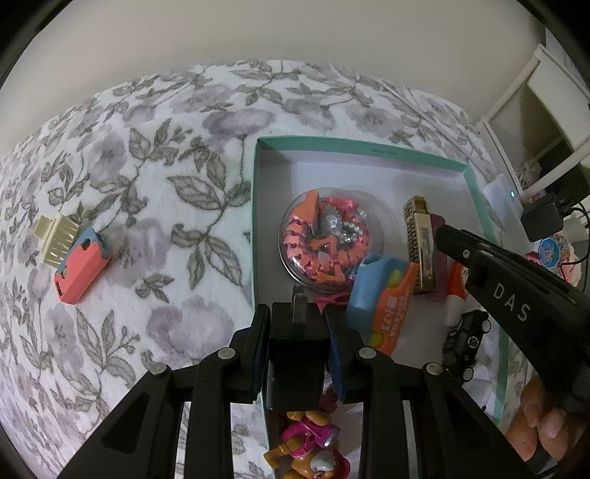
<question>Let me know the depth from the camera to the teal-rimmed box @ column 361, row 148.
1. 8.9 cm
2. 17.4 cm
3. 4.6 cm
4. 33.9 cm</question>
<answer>2</answer>
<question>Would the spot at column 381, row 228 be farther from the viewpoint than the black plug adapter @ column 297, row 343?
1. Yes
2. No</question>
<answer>1</answer>
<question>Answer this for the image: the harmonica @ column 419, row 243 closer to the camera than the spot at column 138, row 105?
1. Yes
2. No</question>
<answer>1</answer>
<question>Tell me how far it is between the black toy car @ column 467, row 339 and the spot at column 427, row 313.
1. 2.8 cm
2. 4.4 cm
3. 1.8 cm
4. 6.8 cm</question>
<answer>2</answer>
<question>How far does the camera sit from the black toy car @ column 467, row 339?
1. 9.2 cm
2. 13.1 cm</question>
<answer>2</answer>
